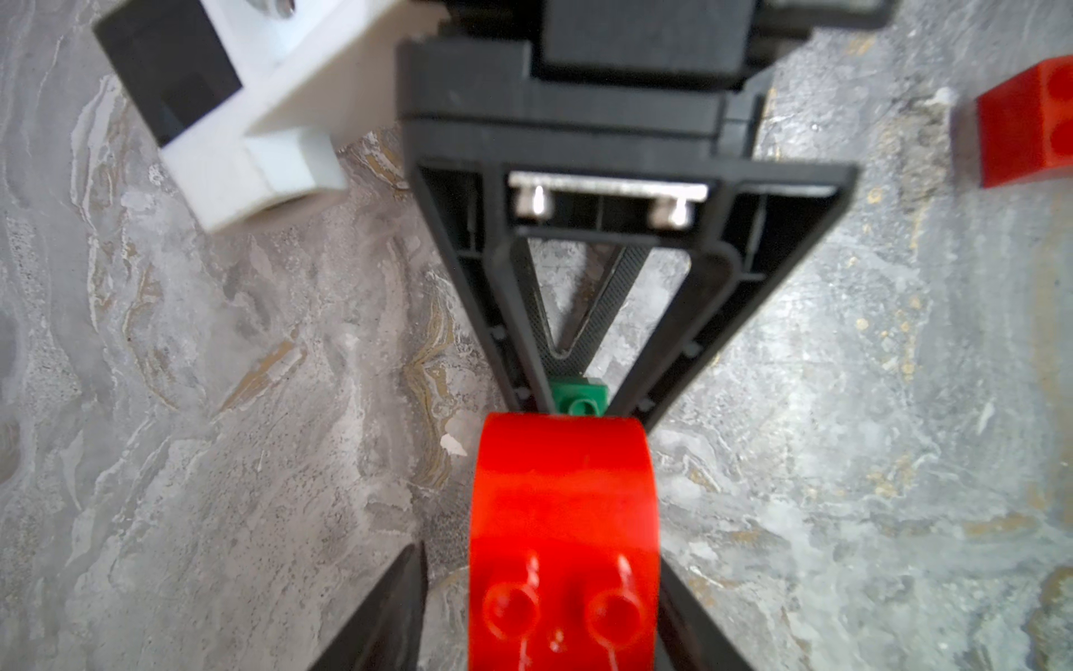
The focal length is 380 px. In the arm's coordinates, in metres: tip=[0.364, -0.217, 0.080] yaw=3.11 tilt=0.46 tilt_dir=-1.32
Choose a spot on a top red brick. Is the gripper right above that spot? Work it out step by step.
Top red brick: at (560, 523)
Where the gripper would land: (527, 556)
Offset right in the image ~ 0.009 m
Offset up in the image ~ 0.020 m
Image right, in the arm's axes = (cos(yaw), sin(yaw)) = (cos(3.11), sin(3.11)) = (-1.000, 0.032)
Image up, in the arm's axes = (-sin(yaw), cos(yaw)) = (-0.032, -1.000)
Move = offset right * image right + offset up * image up = 0.009 * (-1.000, 0.032) + 0.020 * (-0.032, -1.000) = (-0.010, -0.020) m
Target = tip + move = (0.364, -0.217) + (-0.010, -0.020) = (0.354, -0.237) m
Length of the move = sqrt((-0.010)**2 + (-0.020)**2) = 0.022 m
Lined up (within 0.02 m)? 0.022 >= 0.02, so no
